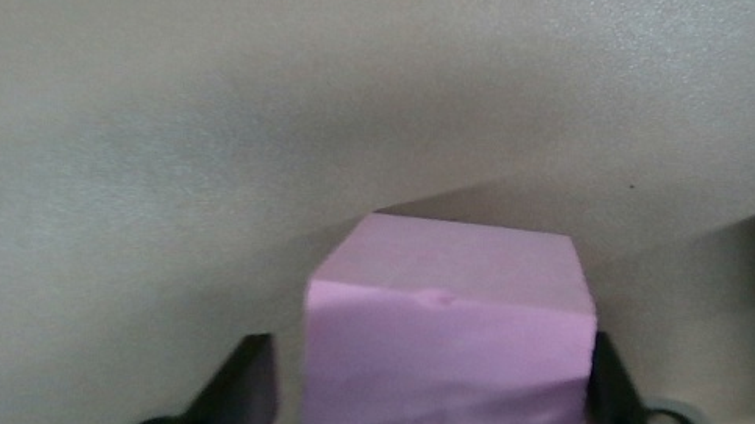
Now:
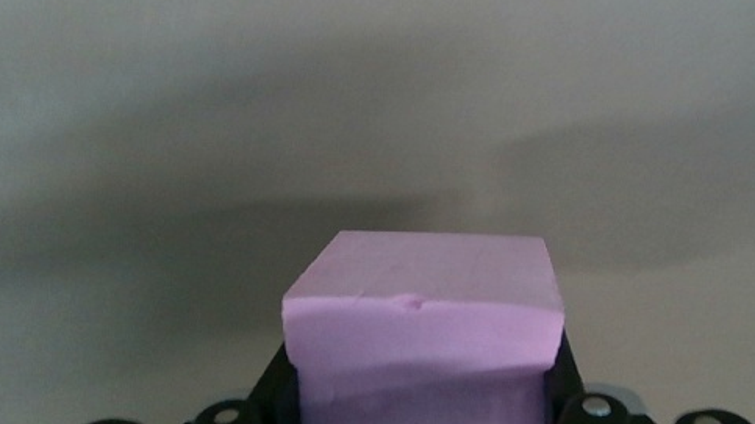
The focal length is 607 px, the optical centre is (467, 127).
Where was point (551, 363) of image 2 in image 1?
on the gripper
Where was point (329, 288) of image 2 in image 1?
moved
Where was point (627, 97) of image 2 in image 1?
out of view
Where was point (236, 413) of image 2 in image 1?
on the gripper
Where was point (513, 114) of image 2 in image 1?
out of view
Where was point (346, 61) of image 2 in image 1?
out of view
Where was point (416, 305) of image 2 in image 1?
moved
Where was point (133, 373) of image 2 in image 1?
out of view
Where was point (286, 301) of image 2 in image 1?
moved
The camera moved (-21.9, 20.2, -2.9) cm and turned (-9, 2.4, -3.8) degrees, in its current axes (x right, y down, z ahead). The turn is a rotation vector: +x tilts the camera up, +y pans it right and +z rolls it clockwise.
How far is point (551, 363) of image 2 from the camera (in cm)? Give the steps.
Match in image 1: it moves with the camera, so can't triangulate
Depth by eye ≈ 13.1 cm
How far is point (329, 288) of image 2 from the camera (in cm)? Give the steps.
Match in image 1: it moved, so can't triangulate
Depth by eye ≈ 12.9 cm
